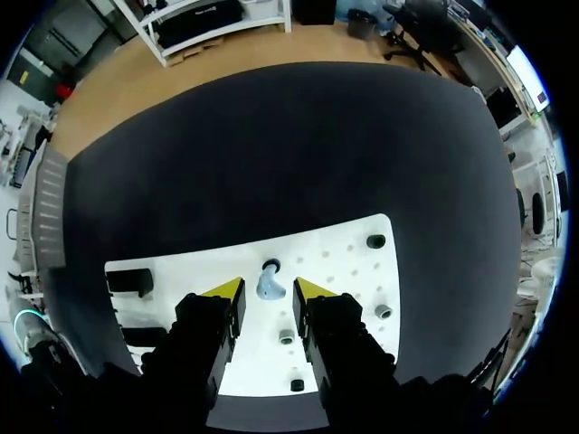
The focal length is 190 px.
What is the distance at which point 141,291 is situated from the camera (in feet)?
0.393

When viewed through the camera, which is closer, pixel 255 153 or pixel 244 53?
pixel 255 153

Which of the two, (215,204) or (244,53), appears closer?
(215,204)

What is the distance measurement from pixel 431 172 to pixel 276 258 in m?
0.171

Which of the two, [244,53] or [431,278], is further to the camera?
[244,53]

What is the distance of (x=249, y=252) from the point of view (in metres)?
0.142

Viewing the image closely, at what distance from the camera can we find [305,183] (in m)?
0.150

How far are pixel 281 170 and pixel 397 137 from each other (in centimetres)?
11.9

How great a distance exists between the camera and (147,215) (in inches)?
6.25

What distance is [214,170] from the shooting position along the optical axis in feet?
0.520

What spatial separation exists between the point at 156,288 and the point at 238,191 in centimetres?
12.1

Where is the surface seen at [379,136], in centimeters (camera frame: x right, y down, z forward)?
(9.6, -7.0, 15.1)

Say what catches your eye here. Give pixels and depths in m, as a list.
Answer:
- earbud (269,286): 0.103 m

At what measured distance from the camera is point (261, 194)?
0.152 meters

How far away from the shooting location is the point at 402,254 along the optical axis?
135 millimetres

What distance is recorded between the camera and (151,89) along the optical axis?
3.611ft

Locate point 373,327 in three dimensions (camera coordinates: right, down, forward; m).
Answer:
(0.081, 0.099, 0.125)

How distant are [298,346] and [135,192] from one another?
21.7 cm
